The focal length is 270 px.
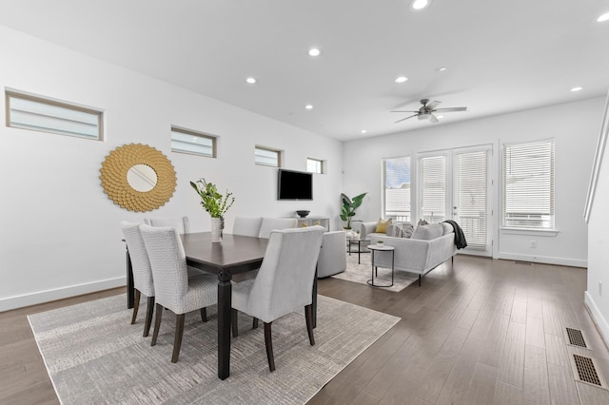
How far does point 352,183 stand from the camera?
7.93 metres

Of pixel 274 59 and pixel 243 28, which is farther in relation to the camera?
pixel 274 59

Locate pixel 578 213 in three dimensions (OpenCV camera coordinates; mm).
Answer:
(4954, 198, 4836)

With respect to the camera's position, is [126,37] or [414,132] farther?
[414,132]

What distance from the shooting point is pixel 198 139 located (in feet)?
15.5

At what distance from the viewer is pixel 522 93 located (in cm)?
446

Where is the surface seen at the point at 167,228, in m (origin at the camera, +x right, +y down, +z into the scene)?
(-0.93, 0.18, 1.81)

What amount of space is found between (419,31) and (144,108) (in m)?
3.74

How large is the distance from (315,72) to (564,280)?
482cm

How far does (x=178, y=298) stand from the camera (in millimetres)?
1910

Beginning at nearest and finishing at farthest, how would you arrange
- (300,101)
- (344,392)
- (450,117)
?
(344,392)
(300,101)
(450,117)

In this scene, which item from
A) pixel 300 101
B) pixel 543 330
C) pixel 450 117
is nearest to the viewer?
pixel 543 330

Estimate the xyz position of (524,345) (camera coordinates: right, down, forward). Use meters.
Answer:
(1.82, 1.18, 2.20)

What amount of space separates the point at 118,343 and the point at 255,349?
1156 mm

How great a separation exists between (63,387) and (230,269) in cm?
128

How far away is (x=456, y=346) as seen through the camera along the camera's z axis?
219 centimetres

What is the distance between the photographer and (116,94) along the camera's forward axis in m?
3.62

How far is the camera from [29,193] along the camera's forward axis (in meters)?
3.00

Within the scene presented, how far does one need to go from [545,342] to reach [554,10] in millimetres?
3011

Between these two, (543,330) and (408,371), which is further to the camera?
(543,330)

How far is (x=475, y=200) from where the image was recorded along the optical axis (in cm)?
591

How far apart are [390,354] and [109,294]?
3.41 m

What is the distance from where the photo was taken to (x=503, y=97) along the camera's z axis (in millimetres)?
4617
